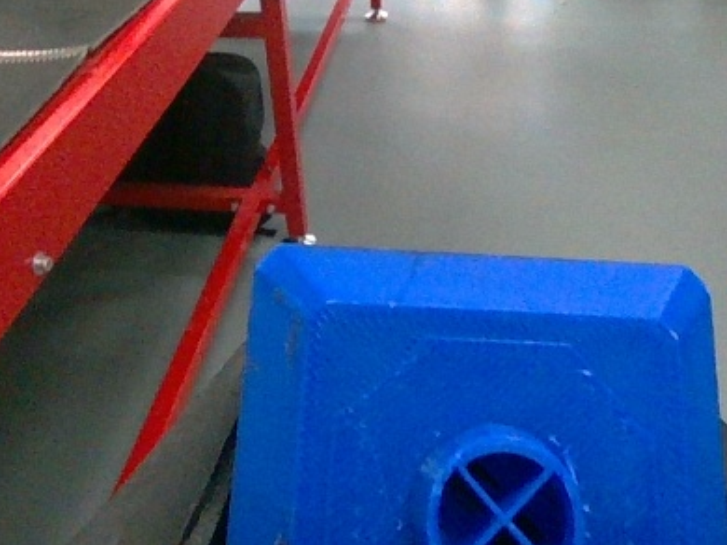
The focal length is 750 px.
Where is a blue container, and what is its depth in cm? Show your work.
Pixel: (485, 432)
Edge pixels: (239, 427), (718, 427)
Size in the image = 718 − 239 = 479 px
Actual size ≈ 4.3 cm
Distance from the camera = focal length × actual size / size in the image = 750 × 4.3 / 479 = 6.7 cm
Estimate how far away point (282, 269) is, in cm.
7.0
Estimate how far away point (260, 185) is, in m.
1.747
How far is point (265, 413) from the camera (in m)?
0.066
